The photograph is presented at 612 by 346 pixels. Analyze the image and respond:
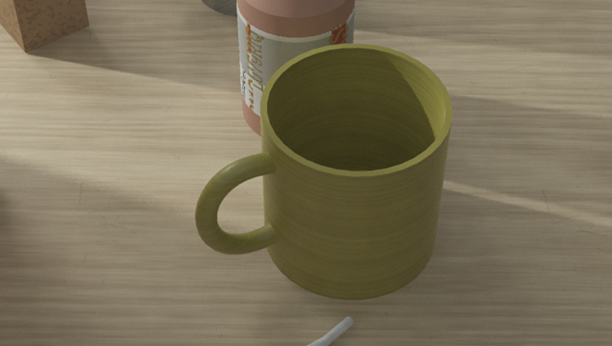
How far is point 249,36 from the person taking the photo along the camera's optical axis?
21.96 inches

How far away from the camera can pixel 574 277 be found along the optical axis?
0.54 metres

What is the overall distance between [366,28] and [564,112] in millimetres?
126

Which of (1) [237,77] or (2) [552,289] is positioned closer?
(2) [552,289]

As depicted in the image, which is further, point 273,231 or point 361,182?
point 273,231

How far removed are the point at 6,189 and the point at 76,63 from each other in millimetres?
99

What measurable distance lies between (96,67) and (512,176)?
0.788ft

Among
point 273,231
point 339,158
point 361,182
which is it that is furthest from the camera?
point 339,158

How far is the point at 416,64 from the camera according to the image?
0.52 metres

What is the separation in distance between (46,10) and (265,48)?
0.508ft

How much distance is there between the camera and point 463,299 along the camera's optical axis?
0.53 metres

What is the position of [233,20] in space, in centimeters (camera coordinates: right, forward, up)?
(-4.3, 66.9, 9.0)

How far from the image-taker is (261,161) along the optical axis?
0.49m

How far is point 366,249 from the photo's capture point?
1.648 ft

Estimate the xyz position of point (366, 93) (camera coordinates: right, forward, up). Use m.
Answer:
(0.029, 0.543, 0.038)

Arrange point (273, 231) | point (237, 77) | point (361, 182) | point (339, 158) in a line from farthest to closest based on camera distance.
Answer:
point (237, 77)
point (339, 158)
point (273, 231)
point (361, 182)

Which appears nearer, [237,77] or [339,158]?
[339,158]

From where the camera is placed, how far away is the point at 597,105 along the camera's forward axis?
62.1 centimetres

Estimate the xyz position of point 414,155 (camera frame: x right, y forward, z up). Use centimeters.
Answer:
(5.3, 55.3, 0.9)

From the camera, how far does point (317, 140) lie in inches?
22.13

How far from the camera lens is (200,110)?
0.62 metres

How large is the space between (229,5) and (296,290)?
0.21m

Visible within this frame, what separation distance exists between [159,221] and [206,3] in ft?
0.56
